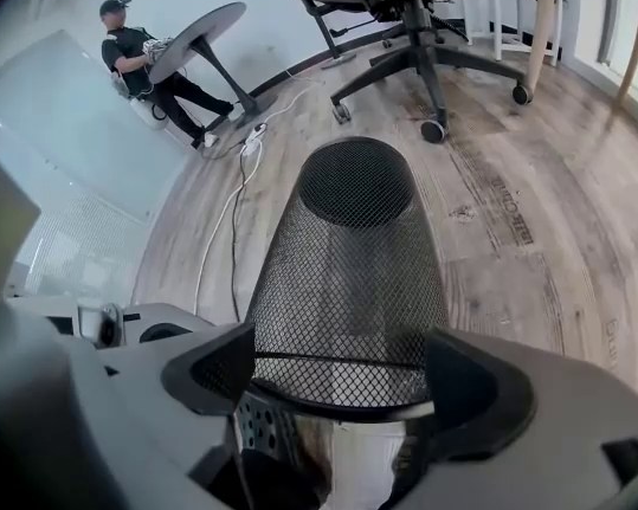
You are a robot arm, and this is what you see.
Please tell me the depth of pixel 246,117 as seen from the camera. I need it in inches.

46.2 inches or so.

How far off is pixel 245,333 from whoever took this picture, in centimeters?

Approximately 7.5 centimeters.

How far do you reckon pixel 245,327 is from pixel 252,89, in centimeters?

Approximately 222.9 centimeters.

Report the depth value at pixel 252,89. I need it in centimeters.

That's 135.8 centimeters.

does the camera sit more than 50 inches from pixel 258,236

no

